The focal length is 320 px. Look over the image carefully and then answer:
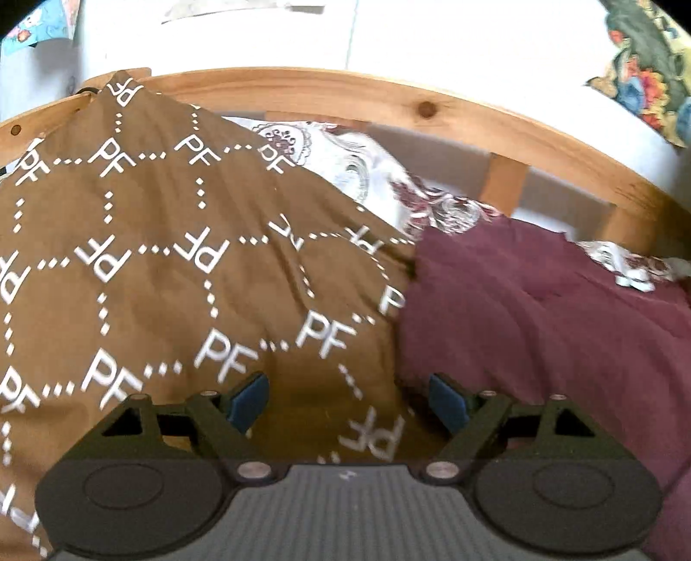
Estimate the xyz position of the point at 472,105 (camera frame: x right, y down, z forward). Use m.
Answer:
(0.130, -0.202, 0.279)

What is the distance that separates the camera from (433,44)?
28.6cm

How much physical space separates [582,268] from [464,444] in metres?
0.30

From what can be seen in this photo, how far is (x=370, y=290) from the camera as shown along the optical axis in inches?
9.36

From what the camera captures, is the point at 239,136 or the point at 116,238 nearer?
the point at 116,238

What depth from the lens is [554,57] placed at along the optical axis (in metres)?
0.25

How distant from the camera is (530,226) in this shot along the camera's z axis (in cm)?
31.0

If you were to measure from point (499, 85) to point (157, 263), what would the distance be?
40.7cm

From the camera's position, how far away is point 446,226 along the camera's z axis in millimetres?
314

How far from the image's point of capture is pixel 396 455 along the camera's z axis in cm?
16.2

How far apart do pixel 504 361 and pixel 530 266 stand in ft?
0.41

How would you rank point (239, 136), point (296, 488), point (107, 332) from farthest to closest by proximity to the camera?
point (239, 136), point (107, 332), point (296, 488)

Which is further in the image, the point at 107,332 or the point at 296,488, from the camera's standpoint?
the point at 107,332

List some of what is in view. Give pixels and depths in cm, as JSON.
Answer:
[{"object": "blanket", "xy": [151, 268], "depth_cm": 17.8}, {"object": "floral sheet", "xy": [367, 173], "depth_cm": 29.9}, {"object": "wooden bed rail", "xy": [389, 99], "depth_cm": 29.3}, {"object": "garment", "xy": [562, 328], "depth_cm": 20.0}]

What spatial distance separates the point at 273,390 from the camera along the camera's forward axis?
0.597 feet

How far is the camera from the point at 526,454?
0.189ft

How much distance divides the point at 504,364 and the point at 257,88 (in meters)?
0.37

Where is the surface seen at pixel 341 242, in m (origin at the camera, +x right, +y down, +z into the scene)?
(-0.007, -0.042, 0.254)
